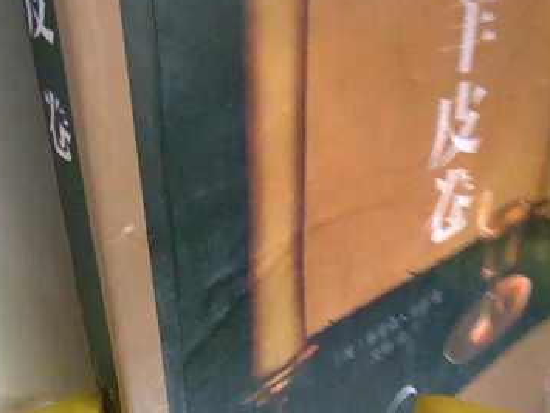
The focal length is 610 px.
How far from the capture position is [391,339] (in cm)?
11.8

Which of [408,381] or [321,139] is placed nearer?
[321,139]

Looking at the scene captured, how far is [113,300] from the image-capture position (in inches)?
2.84

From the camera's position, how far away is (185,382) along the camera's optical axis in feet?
0.279

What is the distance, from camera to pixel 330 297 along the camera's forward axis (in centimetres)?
10.1

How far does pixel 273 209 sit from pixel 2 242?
37 millimetres

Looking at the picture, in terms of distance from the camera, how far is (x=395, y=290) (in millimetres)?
113

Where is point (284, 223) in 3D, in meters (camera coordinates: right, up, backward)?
(0.001, -0.002, -0.088)

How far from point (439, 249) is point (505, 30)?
4.2 centimetres

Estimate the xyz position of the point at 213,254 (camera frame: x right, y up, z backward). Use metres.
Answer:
(-0.008, -0.006, -0.080)

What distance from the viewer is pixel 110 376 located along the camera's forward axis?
0.081 meters

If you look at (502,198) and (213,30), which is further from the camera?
(502,198)

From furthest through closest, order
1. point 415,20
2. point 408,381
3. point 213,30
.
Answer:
point 408,381
point 415,20
point 213,30

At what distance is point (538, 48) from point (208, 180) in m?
0.077

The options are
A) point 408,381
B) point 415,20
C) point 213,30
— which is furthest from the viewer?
point 408,381

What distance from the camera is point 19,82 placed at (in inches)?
2.93

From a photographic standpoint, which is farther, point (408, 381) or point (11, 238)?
point (408, 381)

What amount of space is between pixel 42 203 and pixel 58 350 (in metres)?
0.024

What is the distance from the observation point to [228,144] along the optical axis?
76mm

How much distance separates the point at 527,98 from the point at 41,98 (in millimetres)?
91

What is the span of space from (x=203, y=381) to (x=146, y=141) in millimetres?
38

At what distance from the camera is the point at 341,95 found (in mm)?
87

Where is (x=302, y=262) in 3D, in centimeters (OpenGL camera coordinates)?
(0.4, -0.8, -9.3)
